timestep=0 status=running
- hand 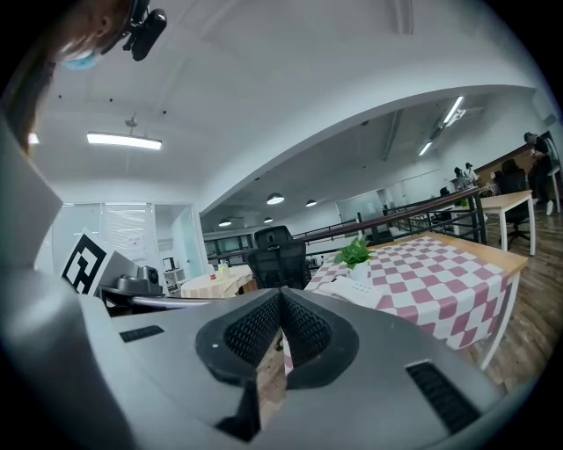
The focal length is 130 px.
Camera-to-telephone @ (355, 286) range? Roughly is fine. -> 0.4 m
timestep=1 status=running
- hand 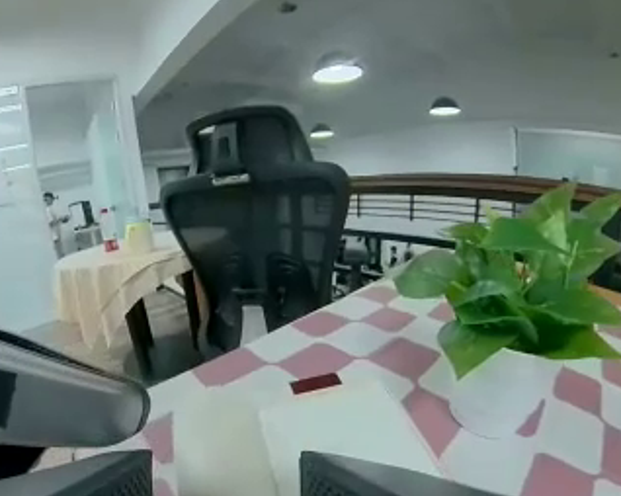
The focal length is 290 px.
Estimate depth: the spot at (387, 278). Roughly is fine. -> 0.7 m
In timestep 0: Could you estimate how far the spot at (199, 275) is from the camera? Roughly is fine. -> 2.9 m
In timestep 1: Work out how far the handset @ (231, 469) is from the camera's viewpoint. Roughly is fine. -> 0.1 m
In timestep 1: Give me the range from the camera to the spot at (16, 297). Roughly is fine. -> 1.9 m
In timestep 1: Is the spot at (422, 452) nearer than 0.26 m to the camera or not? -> yes
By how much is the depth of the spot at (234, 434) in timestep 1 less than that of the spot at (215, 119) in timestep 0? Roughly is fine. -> 1.9 m
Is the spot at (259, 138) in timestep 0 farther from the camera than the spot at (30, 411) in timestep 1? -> yes
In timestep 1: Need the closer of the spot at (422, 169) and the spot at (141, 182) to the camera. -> the spot at (141, 182)
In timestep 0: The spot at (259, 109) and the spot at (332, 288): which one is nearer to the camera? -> the spot at (332, 288)
